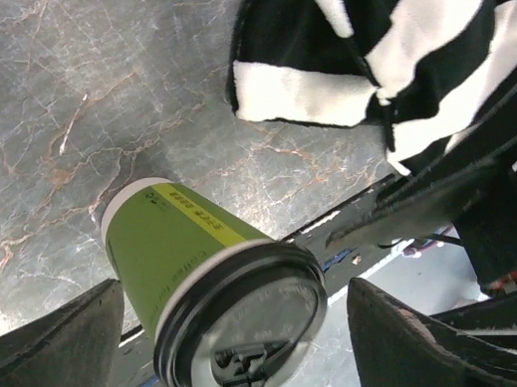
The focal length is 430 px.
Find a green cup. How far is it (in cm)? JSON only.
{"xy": [224, 290], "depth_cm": 17.5}
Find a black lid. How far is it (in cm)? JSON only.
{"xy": [242, 325], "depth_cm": 18.1}
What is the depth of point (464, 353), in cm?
8.2
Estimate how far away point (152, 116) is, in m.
0.241
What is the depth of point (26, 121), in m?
0.203
